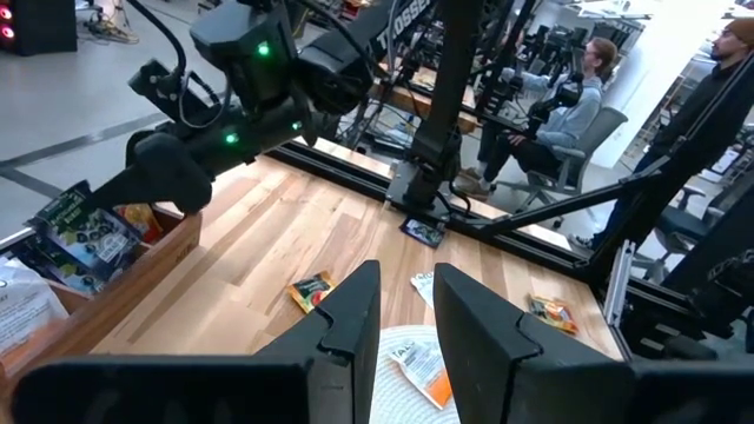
TCP to the wooden tray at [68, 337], side/vertical/depth components?
Move 249mm to the left, 131mm down and 142mm forward.

